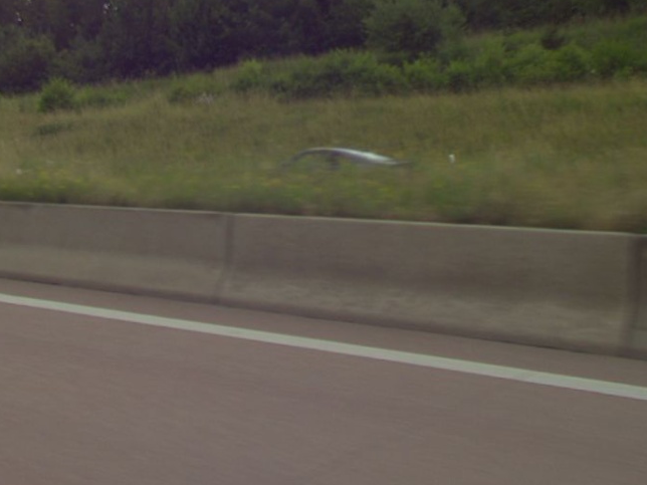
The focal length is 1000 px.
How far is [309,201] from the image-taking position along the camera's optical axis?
30.3ft

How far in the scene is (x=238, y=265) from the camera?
9.20 meters

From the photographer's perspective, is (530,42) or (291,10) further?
(291,10)

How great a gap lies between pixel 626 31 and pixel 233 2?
102ft

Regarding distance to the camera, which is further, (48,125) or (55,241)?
(48,125)

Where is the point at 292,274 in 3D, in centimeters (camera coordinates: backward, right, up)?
(-891, -28, -27)

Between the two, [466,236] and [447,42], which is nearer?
[466,236]

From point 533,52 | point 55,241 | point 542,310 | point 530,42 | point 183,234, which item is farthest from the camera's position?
point 530,42

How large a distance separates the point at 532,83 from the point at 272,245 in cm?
3352

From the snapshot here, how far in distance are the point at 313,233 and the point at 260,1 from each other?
6165cm

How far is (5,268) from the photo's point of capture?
1070 cm

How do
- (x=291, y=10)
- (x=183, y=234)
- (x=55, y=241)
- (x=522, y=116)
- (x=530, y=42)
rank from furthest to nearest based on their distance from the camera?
(x=291, y=10), (x=530, y=42), (x=522, y=116), (x=55, y=241), (x=183, y=234)

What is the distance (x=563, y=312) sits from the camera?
24.7 feet

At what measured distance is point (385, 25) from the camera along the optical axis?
53.7m

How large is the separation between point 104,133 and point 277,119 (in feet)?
29.6

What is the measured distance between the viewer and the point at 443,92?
145ft

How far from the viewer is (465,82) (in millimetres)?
42273

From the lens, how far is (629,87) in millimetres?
37513

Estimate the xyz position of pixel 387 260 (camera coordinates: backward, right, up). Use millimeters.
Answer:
(-8414, 486, -136)

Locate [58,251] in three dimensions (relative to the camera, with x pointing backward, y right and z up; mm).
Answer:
(-10414, -2805, -110)

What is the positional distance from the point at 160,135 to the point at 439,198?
37.6m

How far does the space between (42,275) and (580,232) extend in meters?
5.50

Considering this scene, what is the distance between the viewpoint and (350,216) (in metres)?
8.85
